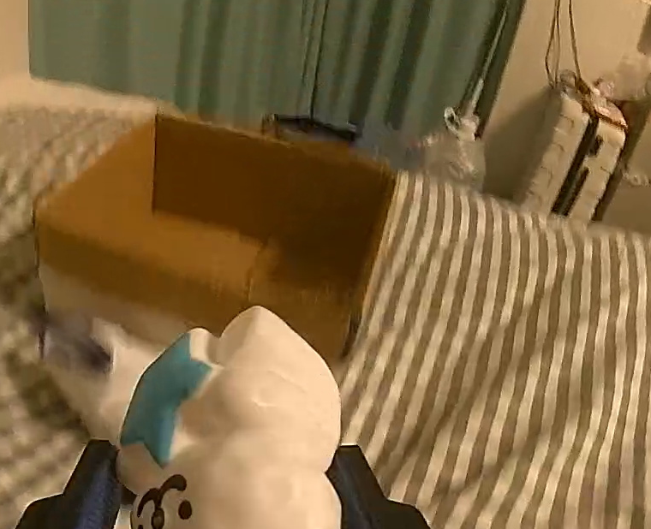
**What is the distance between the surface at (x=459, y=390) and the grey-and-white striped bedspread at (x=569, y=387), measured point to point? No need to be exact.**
9 centimeters

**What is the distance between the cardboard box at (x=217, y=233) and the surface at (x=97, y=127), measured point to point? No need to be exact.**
25 centimeters

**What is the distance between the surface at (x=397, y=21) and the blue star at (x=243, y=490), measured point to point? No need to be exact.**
238 centimeters

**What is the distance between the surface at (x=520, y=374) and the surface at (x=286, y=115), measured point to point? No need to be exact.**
223 centimeters

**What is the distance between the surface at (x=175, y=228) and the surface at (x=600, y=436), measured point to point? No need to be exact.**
41 centimeters

